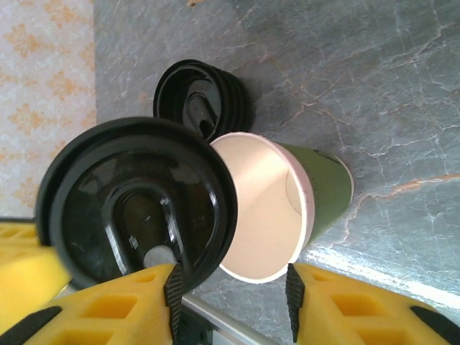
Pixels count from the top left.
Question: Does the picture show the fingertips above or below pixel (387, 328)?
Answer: above

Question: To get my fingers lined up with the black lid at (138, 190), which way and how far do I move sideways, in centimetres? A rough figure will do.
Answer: left 4 centimetres

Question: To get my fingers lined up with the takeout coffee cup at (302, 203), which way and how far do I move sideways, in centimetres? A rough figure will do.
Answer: right 3 centimetres

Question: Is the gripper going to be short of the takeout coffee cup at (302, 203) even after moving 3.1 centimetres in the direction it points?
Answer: yes

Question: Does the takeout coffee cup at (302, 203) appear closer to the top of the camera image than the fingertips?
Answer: yes

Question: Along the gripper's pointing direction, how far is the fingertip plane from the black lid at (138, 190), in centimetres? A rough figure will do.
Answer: roughly 3 centimetres

